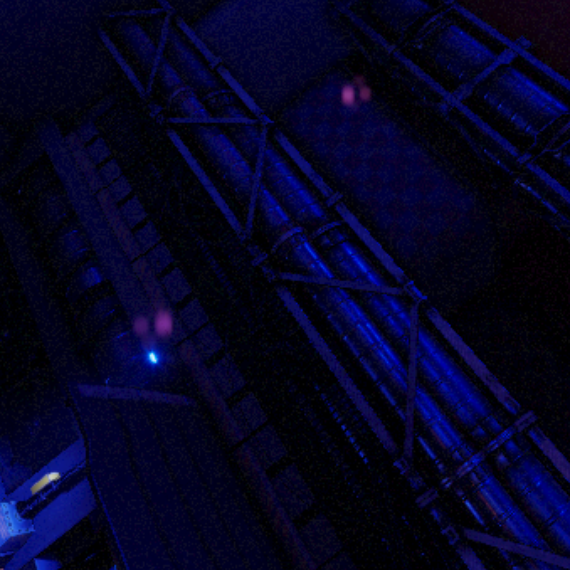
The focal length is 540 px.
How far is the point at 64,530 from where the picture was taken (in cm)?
1245

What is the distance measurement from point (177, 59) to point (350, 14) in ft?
18.6

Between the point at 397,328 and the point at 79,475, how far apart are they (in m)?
7.71

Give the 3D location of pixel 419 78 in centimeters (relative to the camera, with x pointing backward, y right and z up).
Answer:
(-1450, 378, 588)

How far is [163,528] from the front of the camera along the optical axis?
8067 millimetres

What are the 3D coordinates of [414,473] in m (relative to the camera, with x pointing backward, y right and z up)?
(-9.30, 2.04, -2.88)

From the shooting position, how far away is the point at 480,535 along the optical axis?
865cm

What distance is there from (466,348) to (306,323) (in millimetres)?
2830

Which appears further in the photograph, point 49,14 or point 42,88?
point 42,88

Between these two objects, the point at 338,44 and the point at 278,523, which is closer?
the point at 278,523

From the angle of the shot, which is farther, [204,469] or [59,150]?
[59,150]

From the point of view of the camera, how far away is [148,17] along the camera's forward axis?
49.6ft

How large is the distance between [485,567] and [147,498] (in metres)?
5.01

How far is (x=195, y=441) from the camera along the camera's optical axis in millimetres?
10524

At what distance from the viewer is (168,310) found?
12967 millimetres

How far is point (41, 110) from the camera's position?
15718 millimetres

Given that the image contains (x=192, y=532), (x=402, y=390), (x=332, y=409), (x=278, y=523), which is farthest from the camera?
(x=332, y=409)

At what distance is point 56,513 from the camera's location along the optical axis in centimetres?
1260

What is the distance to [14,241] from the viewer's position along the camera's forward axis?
15.1 m

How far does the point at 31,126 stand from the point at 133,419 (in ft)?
37.2

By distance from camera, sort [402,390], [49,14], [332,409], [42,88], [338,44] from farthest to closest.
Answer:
[338,44], [42,88], [49,14], [332,409], [402,390]

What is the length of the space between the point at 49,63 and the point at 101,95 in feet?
6.94

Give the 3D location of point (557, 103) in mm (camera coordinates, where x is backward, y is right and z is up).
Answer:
(-13429, 6986, 4726)
